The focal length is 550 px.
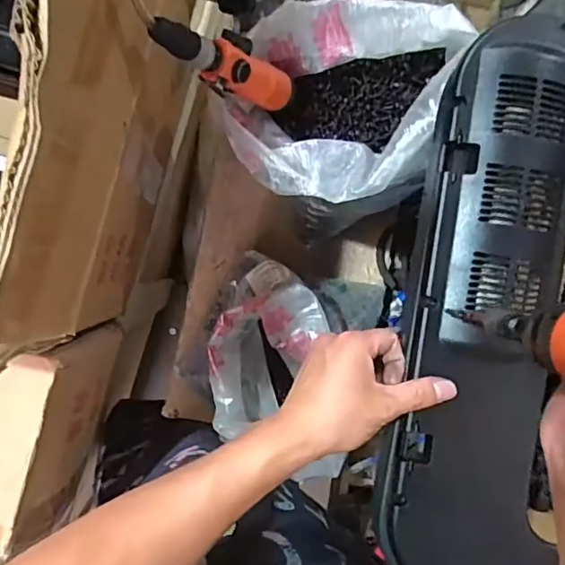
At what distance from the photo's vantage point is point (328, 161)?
53.3 cm

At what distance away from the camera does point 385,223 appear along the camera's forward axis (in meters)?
0.768

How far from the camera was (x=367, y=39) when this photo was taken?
0.549m

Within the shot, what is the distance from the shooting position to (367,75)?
61.4 cm

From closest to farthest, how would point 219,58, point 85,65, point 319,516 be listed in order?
point 85,65 < point 219,58 < point 319,516

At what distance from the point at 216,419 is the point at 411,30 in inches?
18.93

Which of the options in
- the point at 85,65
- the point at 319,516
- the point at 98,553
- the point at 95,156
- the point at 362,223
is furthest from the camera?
the point at 362,223

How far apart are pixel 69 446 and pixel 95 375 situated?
0.077m

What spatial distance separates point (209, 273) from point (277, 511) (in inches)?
14.08

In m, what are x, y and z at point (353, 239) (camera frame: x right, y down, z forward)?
(0.102, -0.062, 0.779)

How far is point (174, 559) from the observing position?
342mm

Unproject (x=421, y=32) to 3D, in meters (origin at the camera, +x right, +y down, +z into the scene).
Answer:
(0.133, -0.239, 0.522)

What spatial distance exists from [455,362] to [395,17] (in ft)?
1.097

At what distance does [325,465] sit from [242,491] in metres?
0.347

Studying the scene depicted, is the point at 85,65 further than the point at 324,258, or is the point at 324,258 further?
the point at 324,258

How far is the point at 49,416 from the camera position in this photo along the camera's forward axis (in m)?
0.472

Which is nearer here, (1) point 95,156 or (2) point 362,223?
(1) point 95,156

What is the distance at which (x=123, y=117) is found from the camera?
44.1 centimetres

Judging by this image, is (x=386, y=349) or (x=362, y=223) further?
(x=362, y=223)

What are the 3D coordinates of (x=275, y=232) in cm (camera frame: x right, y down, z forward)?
(-1.0, -7.3, 79.6)

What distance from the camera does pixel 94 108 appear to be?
1.269ft

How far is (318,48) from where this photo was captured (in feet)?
1.891

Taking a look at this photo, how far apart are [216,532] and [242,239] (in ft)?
1.630
